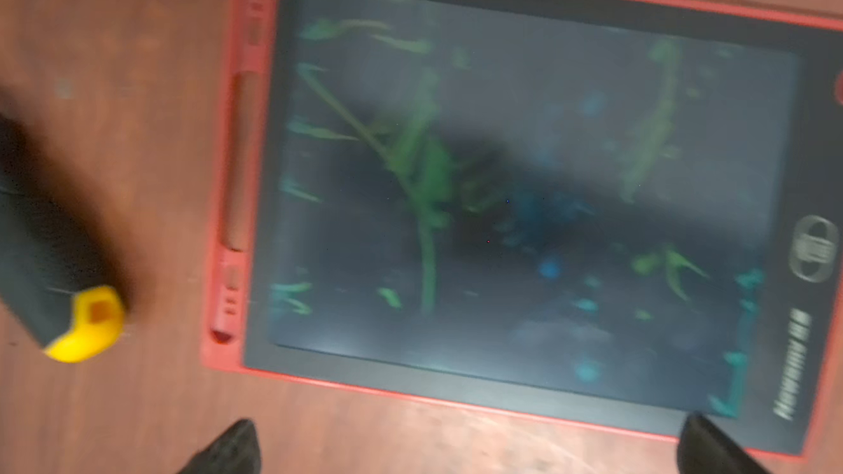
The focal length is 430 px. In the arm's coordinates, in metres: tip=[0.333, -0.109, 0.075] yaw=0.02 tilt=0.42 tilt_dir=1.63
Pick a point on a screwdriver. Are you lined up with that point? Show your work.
Screwdriver: at (47, 270)
Going straight down, the gripper lands at: (477, 328)
Offset right in the picture ≈ -0.142 m
Offset up in the picture ≈ 0.024 m
Picture right, in the arm's axes = (cos(yaw), sin(yaw)) = (cos(0.02), sin(0.02)) = (1.000, 0.020)
Picture up, in the arm's axes = (-sin(yaw), cos(yaw)) = (-0.020, 1.000)
Move = offset right · picture right + offset up · picture up = -0.142 · (1.000, 0.020) + 0.024 · (-0.020, 1.000) = (-0.142, 0.021) m
New position = tip + move = (0.333, -0.109) + (-0.142, 0.021) = (0.191, -0.088) m
Length of the move = √((-0.142)² + 0.021²) = 0.144 m
Lined up (within 0.02 m)? 0.144 ≥ 0.02, so no
